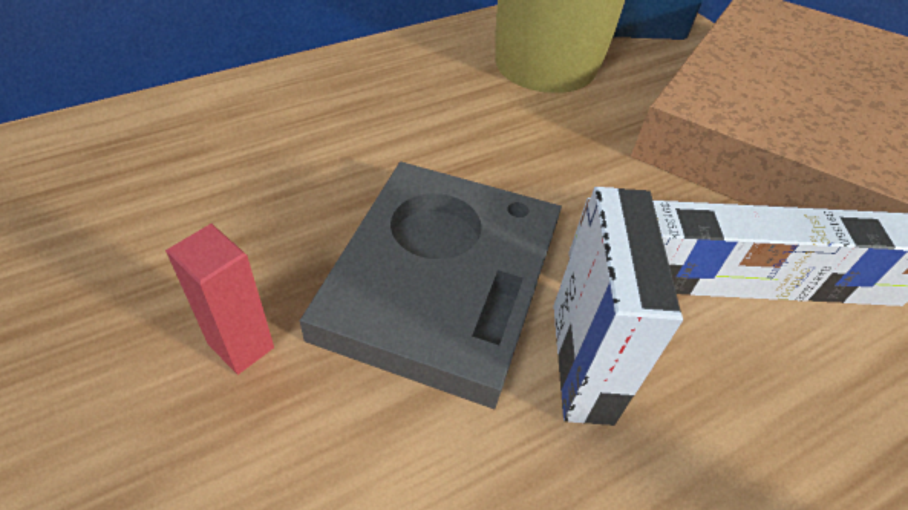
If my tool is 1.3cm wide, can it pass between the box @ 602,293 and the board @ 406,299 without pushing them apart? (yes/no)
No.
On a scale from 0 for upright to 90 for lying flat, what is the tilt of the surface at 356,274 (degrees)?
90
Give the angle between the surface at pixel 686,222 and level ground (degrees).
0
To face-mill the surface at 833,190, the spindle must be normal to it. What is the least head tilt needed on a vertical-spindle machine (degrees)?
90
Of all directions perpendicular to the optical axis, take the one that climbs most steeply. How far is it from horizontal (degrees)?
42
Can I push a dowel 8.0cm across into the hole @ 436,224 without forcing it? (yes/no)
No.
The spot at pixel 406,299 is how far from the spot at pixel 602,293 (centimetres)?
8.0
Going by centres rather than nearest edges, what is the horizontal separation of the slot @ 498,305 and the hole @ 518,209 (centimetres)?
5.5
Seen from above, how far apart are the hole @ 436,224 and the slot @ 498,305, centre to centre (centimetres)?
4.9
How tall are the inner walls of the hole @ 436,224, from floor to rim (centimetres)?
1.1
